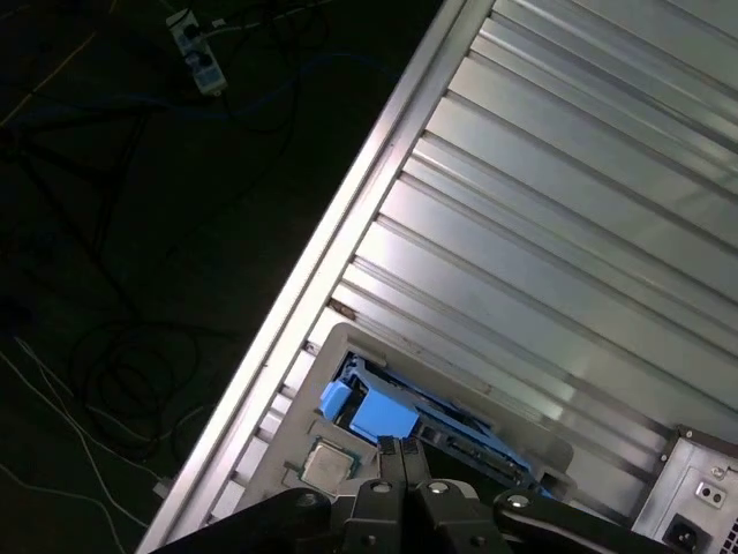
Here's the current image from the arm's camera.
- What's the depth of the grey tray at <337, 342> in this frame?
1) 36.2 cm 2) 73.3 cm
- 1
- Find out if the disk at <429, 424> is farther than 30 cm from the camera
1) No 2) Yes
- 1
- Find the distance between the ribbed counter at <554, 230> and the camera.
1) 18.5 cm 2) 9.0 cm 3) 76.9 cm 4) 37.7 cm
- 4
